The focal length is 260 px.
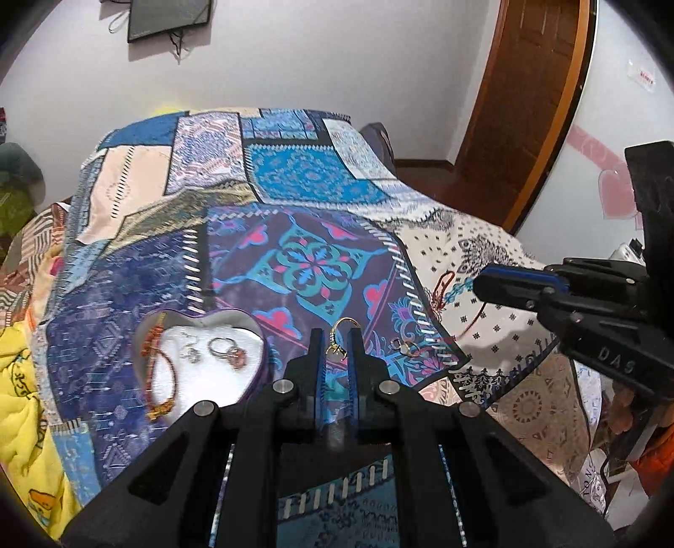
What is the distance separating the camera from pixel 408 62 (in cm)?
119.4

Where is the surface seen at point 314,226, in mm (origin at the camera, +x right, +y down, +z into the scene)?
(-26, -49, 281)

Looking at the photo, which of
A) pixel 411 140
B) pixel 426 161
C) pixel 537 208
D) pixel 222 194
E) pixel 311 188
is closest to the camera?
pixel 222 194

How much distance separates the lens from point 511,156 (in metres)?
1.415

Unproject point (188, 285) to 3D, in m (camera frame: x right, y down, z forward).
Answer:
(-0.132, 0.012, 0.200)

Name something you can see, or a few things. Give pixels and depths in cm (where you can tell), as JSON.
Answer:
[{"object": "heart-shaped tin", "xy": [257, 375], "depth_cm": 14.6}, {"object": "silver ring", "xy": [219, 346]}, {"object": "gold ring", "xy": [343, 333]}, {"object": "patchwork bedspread", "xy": [312, 177], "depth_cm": 50.8}, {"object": "orange-stone ring", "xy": [237, 356]}, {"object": "red cord", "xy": [442, 291]}]

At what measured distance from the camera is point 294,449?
0.140 m

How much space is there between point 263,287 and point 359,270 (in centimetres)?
9.0

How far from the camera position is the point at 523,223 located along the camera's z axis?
3.308 feet

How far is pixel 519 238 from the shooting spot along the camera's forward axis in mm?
1050

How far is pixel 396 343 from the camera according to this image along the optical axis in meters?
0.224

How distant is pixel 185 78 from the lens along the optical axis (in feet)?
2.656

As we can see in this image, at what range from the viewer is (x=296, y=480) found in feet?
0.409

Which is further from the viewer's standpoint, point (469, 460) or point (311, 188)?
point (311, 188)

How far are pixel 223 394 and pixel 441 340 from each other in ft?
0.650

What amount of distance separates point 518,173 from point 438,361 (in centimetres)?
184.8

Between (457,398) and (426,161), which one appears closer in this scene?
(457,398)

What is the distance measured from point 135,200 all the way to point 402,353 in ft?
1.631
